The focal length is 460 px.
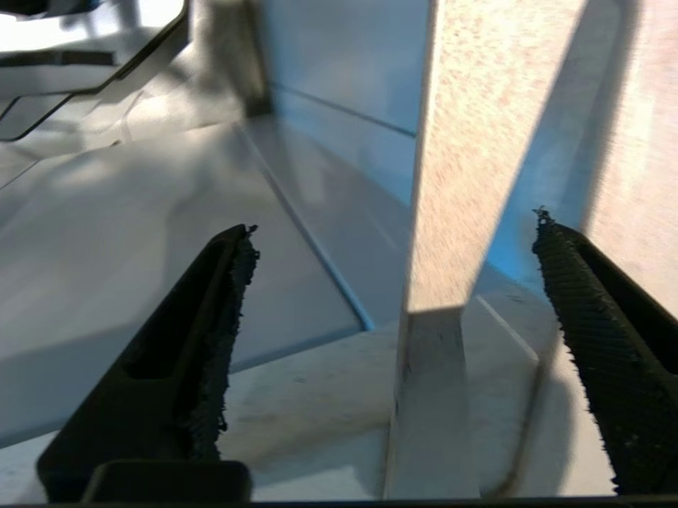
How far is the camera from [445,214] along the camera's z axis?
9.2 centimetres

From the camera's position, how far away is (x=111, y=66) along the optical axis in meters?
0.576

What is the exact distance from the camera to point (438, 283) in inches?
3.80

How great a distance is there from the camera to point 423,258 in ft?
0.309

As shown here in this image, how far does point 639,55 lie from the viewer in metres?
0.099

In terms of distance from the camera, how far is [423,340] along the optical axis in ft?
0.329

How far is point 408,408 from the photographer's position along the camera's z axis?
10.7 cm

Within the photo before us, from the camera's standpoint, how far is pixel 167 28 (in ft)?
1.949

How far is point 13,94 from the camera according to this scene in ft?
1.814
